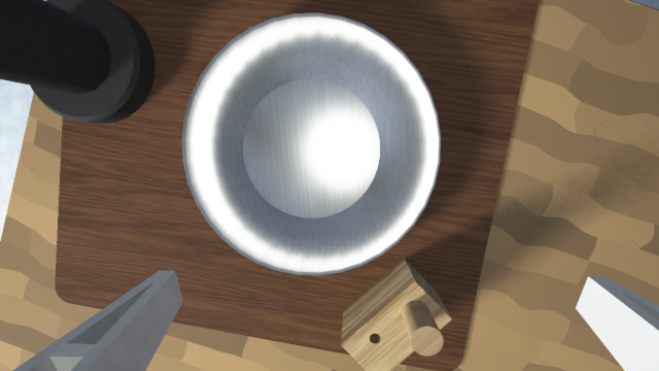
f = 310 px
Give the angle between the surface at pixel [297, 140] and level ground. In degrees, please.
0

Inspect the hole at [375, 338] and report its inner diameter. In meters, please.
0.007

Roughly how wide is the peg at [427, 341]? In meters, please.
0.017

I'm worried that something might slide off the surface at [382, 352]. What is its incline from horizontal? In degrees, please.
0

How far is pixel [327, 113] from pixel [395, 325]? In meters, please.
0.151

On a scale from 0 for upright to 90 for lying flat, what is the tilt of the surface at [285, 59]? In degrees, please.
68

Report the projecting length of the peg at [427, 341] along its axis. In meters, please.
0.030

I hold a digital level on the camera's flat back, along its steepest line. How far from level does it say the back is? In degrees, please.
7

